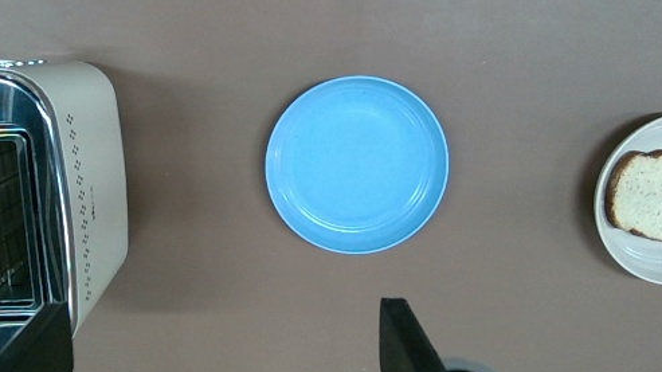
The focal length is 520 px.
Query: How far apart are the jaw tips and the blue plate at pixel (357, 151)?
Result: I'd put it at 43.0 centimeters.
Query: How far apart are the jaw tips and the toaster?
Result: I'd put it at 29.6 centimeters.
